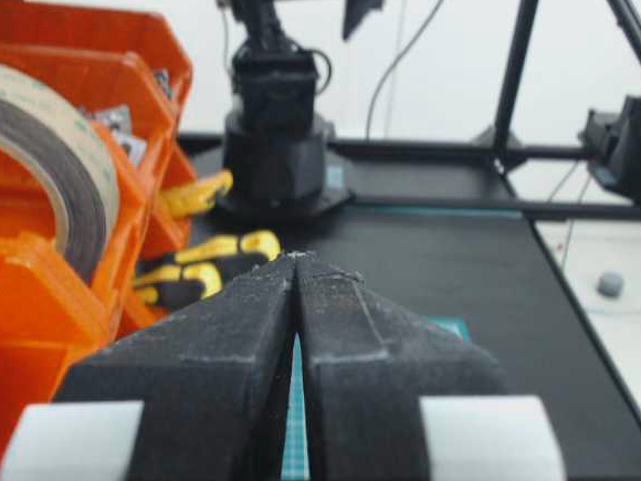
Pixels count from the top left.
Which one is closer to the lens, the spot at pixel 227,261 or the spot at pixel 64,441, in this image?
The spot at pixel 64,441
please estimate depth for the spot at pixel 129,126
40.2 centimetres
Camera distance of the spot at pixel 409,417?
6.9 centimetres
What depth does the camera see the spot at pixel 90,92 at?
41.5 centimetres
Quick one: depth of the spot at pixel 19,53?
40.2 centimetres
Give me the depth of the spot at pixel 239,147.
77.4 centimetres
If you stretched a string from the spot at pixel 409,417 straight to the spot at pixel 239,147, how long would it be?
72.2 centimetres
